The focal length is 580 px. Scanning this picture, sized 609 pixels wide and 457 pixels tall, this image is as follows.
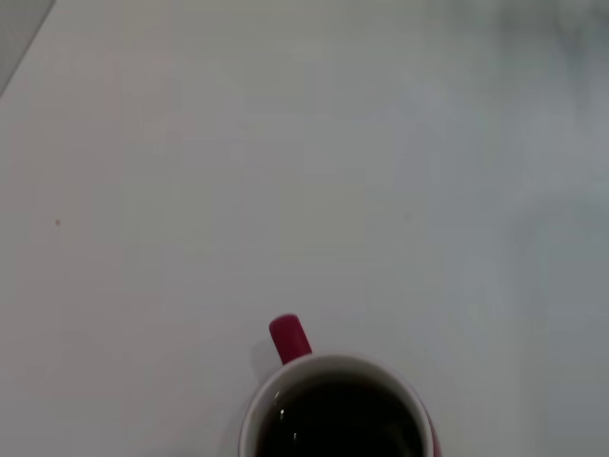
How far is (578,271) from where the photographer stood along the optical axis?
354 millimetres

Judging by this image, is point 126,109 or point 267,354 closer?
point 267,354

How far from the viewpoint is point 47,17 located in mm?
577

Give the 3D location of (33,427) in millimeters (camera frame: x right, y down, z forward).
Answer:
(-158, 118, 351)

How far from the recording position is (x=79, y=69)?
527 millimetres

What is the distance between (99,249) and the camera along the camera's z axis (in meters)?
0.415

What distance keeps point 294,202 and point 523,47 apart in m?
0.225

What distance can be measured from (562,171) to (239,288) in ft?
0.757

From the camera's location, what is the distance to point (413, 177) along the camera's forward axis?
16.09 inches

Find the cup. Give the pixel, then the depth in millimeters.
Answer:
(336, 405), 291 millimeters

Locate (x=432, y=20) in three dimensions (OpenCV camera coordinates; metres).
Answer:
(0.113, -0.178, 0.494)

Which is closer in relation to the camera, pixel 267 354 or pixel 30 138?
pixel 267 354

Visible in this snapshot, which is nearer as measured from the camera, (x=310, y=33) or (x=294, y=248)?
(x=294, y=248)

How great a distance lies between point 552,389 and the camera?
0.319 metres

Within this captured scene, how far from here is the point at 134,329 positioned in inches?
14.84

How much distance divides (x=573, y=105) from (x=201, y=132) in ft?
0.915

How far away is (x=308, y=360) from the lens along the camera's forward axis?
0.870 ft

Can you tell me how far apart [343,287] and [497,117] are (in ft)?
0.576
